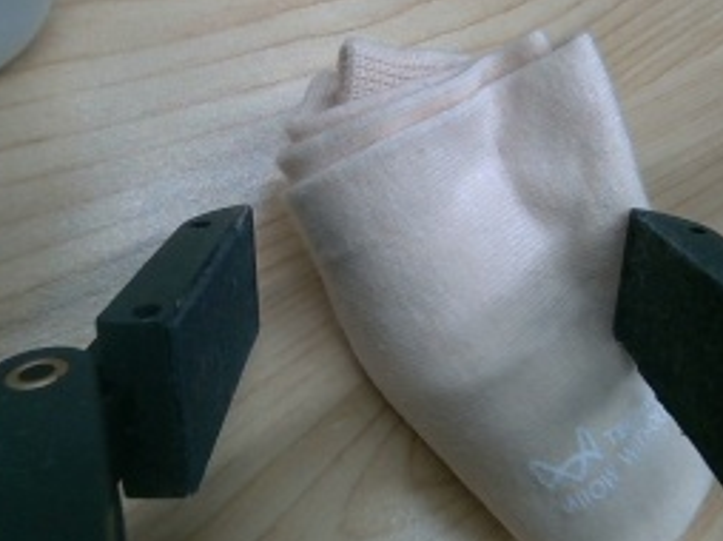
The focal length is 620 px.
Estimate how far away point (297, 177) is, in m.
0.090
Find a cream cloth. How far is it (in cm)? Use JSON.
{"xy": [456, 163], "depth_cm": 8.9}
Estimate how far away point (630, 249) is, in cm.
9.1
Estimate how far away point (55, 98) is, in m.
0.114
